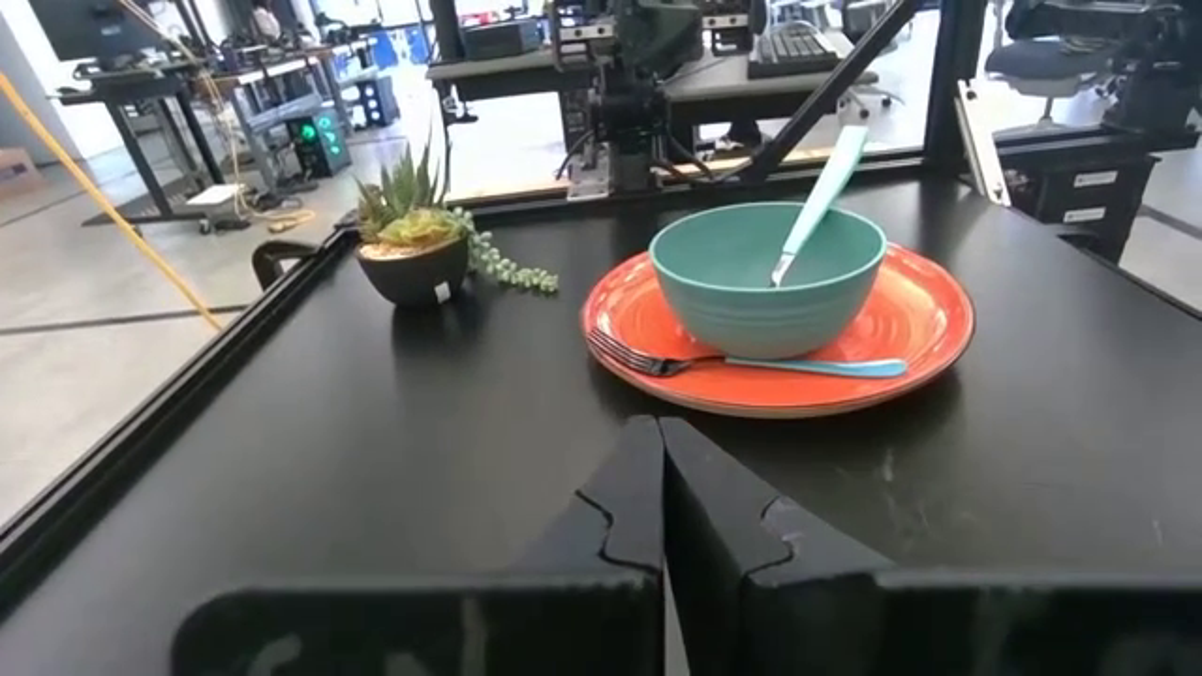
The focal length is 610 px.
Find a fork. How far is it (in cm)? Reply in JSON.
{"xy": [662, 367], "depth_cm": 40.4}
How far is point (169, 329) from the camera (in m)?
2.756
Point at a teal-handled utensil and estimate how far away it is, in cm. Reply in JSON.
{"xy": [853, 138], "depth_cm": 44.6}
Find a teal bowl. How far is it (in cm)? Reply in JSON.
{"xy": [716, 252], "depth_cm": 46.6}
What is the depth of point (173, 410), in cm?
45.9
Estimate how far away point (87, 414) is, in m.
2.194
